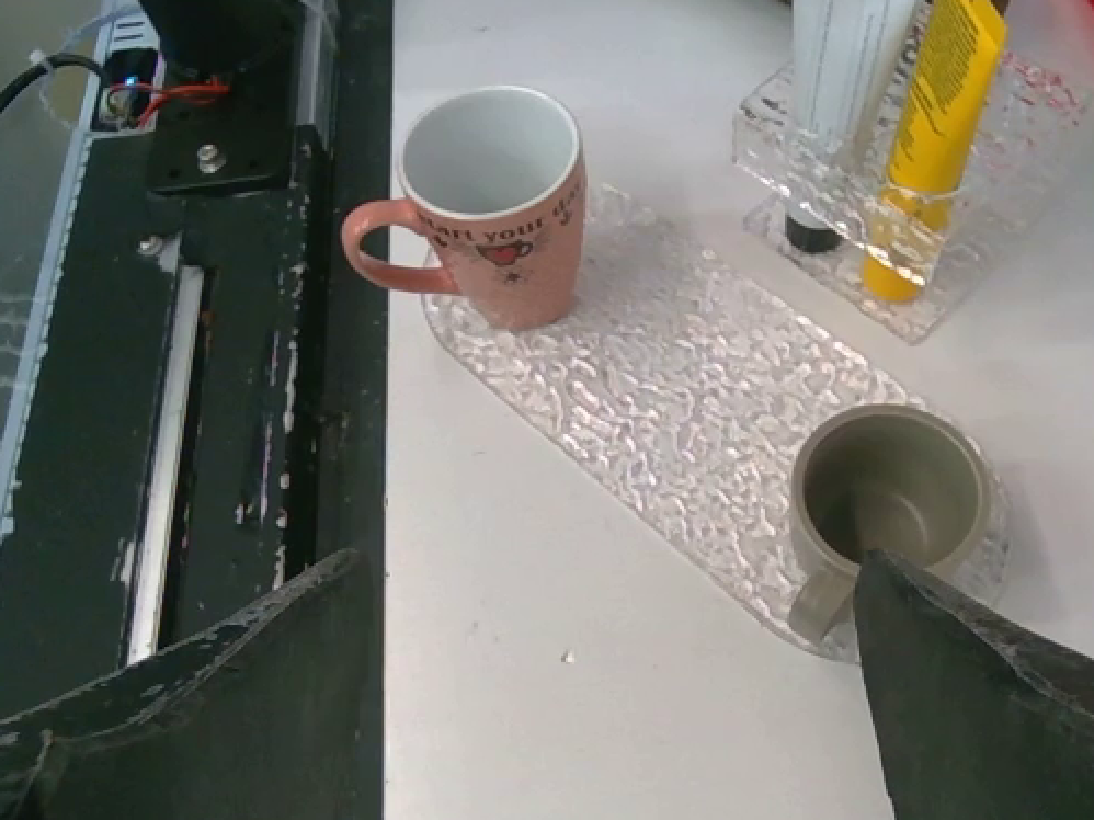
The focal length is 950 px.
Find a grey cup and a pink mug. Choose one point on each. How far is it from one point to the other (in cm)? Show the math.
Grey cup: at (893, 483), depth ≈ 35.5 cm
Pink mug: at (492, 161), depth ≈ 38.0 cm
Offset across the image ≈ 20.1 cm
Depth offset = 38.0 − 35.5 = 2.5 cm
Total distance = √(offset across the image² + depth offset²) = √(20.1² + 2.5²) = 20.3 cm
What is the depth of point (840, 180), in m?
0.362
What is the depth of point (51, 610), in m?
0.370
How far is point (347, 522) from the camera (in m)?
0.396
